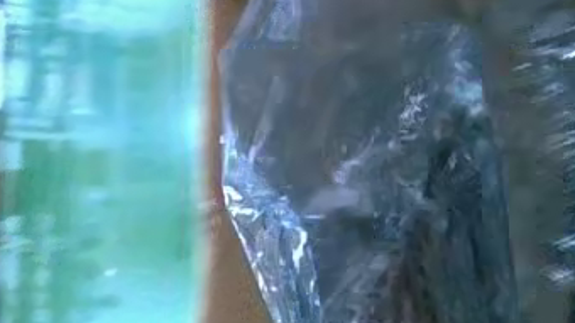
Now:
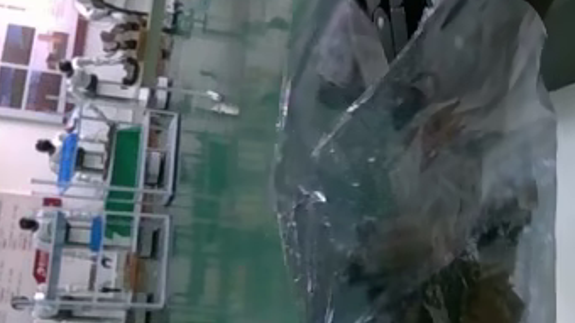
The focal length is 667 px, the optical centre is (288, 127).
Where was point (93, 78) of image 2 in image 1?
out of view
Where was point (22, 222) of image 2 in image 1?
out of view
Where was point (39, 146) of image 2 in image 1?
out of view
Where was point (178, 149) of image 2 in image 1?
out of view
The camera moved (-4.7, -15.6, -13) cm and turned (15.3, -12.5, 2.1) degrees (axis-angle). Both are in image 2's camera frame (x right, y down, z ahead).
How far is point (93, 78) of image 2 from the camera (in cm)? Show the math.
In image 1: out of view, so can't triangulate
Estimated depth: about 718.4 cm
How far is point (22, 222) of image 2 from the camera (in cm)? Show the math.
In image 1: out of view, so can't triangulate
Estimated depth: about 691.1 cm
